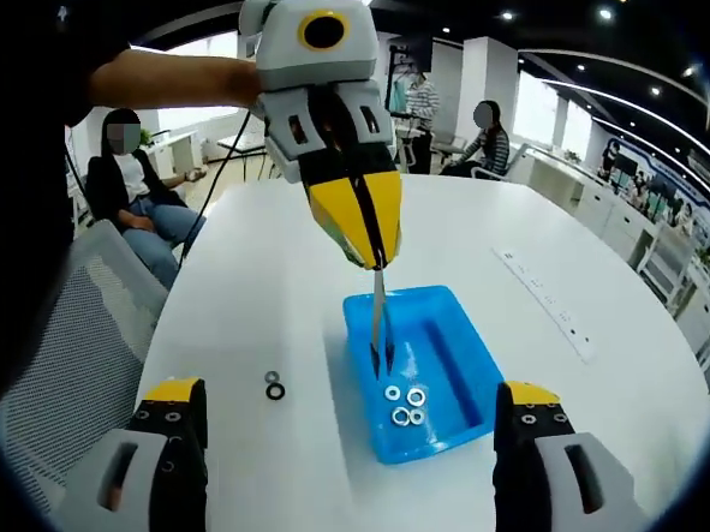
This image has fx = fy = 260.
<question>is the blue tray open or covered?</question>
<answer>the blue tray is open, with nothing covering the top.</answer>
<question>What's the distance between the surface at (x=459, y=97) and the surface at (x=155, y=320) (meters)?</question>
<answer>4.758 metres</answer>
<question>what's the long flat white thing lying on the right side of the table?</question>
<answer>it looks like a white power strip.</answer>
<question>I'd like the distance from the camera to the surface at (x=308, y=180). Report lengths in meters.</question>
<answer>0.121 metres</answer>
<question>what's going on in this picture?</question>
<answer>a gripper with yellow and black jaws holds tweezers over a blue tray with small rings in it, on a white table in an office with people in the background.</answer>
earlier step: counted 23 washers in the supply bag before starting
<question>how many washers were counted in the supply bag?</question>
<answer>23 washers</answer>
